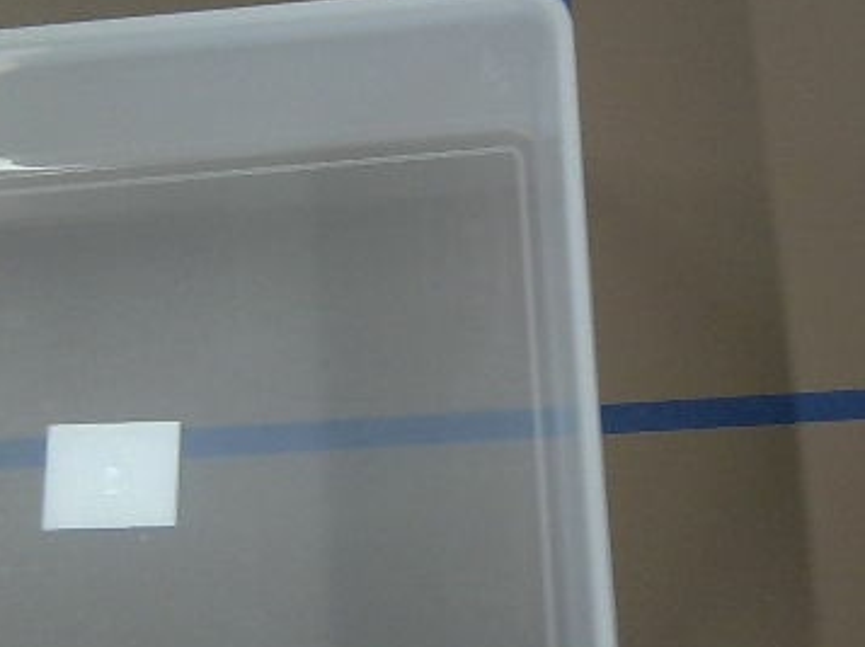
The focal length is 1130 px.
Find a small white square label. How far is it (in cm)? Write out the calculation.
Location: (112, 473)
Edges: (47, 476), (178, 476)
Size in the image = 178 - 47 = 131 px
Actual size ≈ 4.5 cm
Distance = focal length * actual size / size in the image = 1130 * 4.5 / 131 = 38.8 cm
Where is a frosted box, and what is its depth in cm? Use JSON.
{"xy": [175, 481], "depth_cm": 38.2}
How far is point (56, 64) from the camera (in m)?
0.317
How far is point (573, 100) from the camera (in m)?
0.301
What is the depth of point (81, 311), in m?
0.394
